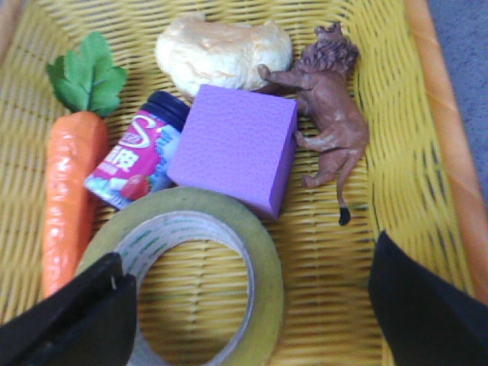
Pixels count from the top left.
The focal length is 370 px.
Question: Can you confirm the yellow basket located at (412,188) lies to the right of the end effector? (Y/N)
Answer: Y.

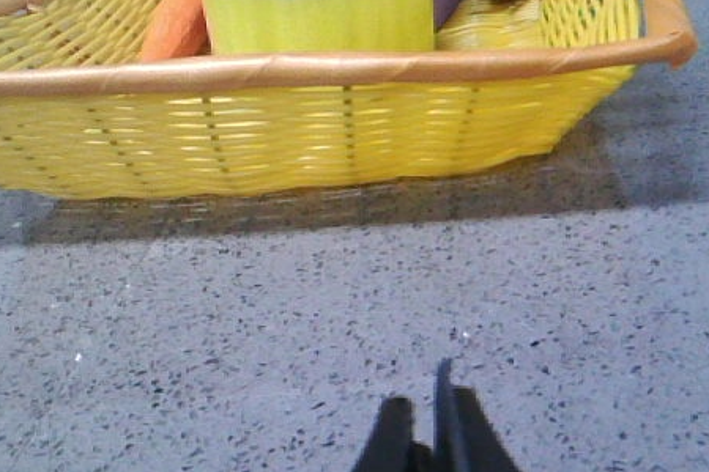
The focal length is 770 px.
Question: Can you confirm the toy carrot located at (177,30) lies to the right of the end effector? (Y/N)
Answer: N.

